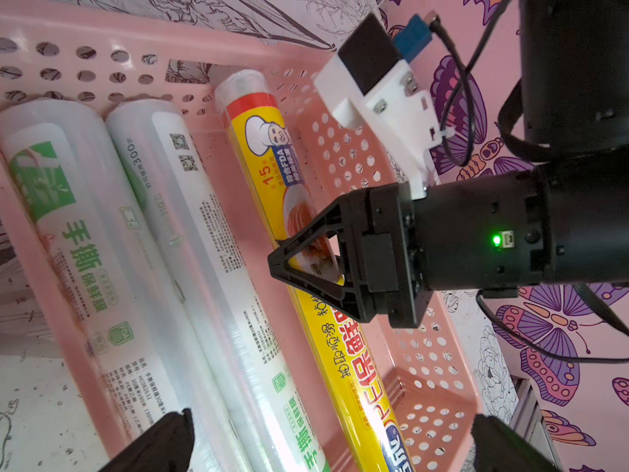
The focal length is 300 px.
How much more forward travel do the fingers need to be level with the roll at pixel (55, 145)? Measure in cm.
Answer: The fingertips would come level with the roll at pixel (55, 145) after a forward move of 9.7 centimetres.
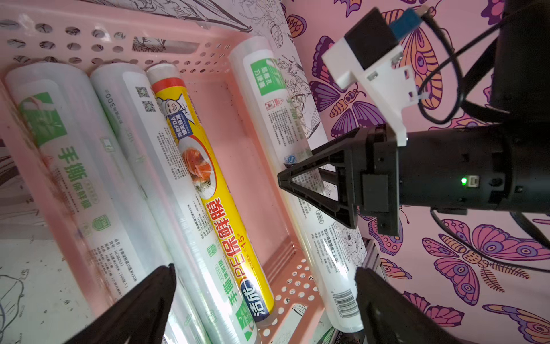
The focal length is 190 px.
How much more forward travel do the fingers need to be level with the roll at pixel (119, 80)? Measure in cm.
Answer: The fingertips would come level with the roll at pixel (119, 80) after a forward move of 12.4 centimetres.
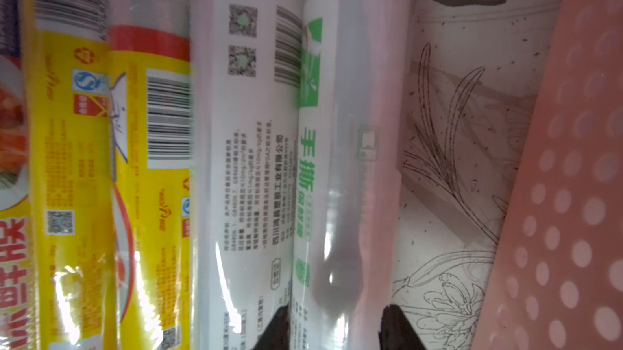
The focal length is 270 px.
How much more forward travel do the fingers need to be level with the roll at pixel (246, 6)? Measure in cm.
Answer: The fingertips would come level with the roll at pixel (246, 6) after a forward move of 5.0 centimetres.
